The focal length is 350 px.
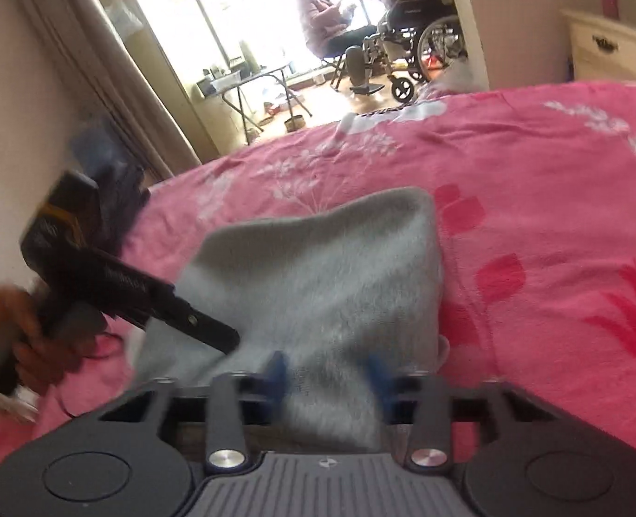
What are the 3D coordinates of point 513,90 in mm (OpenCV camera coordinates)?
(314, -279, 453)

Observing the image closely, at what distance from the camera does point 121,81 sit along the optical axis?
127.8 centimetres

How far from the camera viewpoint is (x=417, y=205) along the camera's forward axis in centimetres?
23.1

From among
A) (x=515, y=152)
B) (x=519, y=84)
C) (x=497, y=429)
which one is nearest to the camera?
(x=497, y=429)

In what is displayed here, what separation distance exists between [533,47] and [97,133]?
1957mm

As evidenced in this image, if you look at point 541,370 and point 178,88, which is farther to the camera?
point 178,88

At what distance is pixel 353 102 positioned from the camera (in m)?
2.138

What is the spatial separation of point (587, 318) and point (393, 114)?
44.7cm

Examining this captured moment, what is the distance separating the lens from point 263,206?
472 mm

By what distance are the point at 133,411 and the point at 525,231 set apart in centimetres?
30.9

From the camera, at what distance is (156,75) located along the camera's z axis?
1591mm

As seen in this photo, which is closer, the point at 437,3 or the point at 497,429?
the point at 497,429

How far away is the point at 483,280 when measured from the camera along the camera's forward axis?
25.1cm

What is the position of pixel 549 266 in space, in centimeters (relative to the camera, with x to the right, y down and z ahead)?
(18.4, 0.4, 23.2)

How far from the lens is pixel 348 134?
1.745ft

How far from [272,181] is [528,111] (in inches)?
15.54

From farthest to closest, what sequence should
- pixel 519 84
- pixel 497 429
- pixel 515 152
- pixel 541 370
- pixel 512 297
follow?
pixel 519 84 → pixel 515 152 → pixel 512 297 → pixel 541 370 → pixel 497 429

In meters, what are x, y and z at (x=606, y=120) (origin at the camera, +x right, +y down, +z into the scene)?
(0.379, -0.192, 0.313)

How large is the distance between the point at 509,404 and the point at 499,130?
16.49 inches

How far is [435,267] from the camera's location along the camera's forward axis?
0.197 m

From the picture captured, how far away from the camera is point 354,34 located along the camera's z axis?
6.980 feet

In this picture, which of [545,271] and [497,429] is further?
[545,271]

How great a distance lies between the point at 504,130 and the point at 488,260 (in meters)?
0.232
